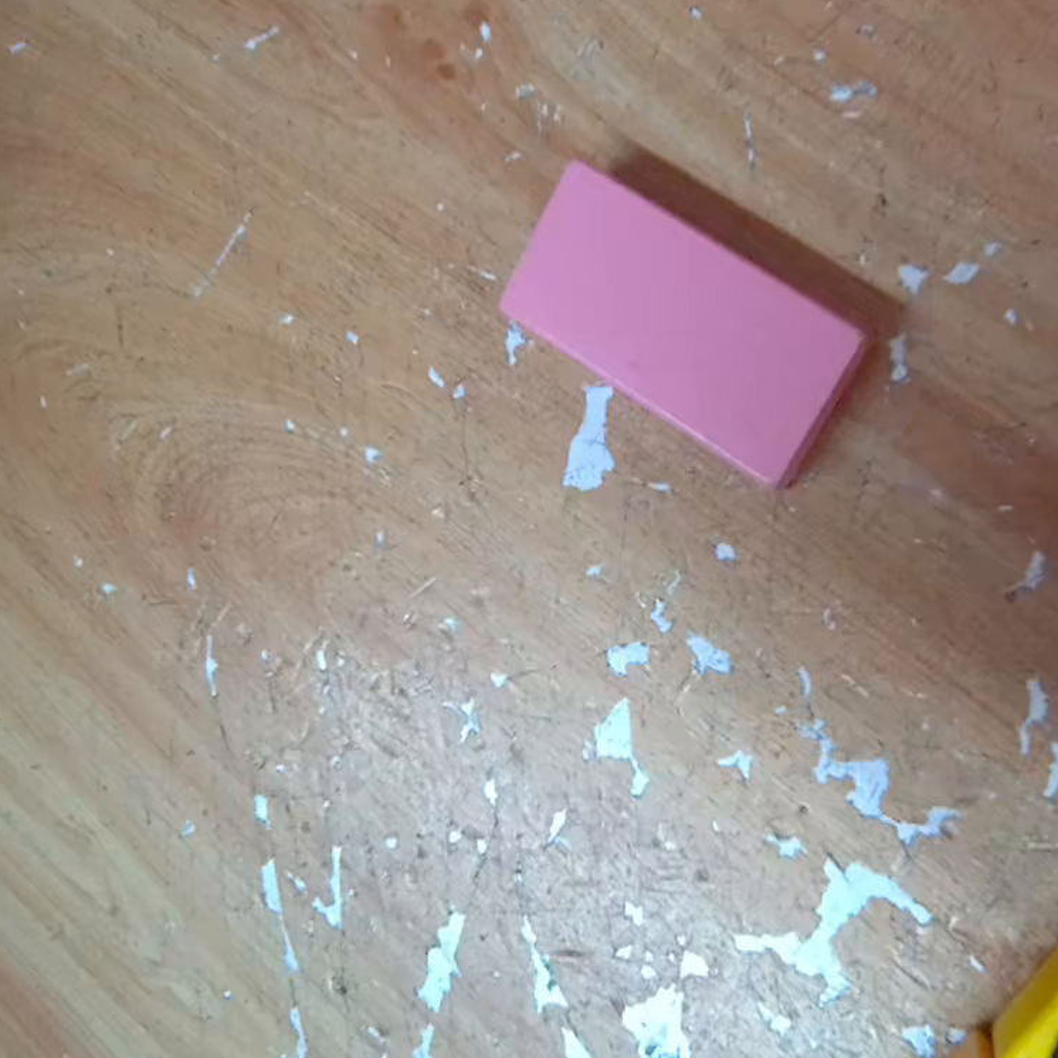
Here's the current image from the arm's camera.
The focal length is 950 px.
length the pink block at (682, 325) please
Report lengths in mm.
I'd put the pink block at (682, 325) at 60 millimetres.
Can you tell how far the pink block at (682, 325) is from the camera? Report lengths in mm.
Estimated at 165 millimetres.
